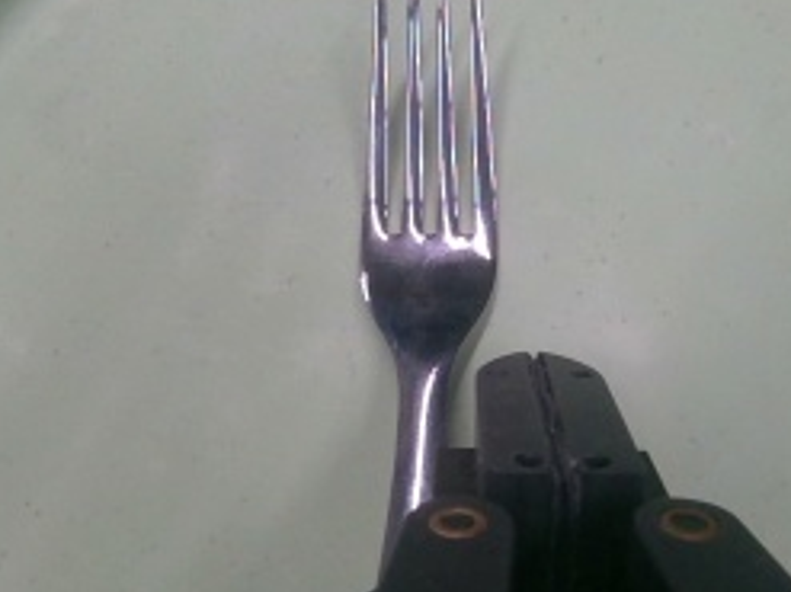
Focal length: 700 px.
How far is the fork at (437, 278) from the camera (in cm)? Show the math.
True span ≈ 2.4 cm
Edges: (360, 278), (494, 278)
Span in the image = 494 − 360 = 134 px
Depth = focal length × true span ÷ span in the image = 700 × 2.4 ÷ 134 = 12.5 cm
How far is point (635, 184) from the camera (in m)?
0.130
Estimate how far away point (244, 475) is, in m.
0.117
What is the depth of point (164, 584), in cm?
11.2
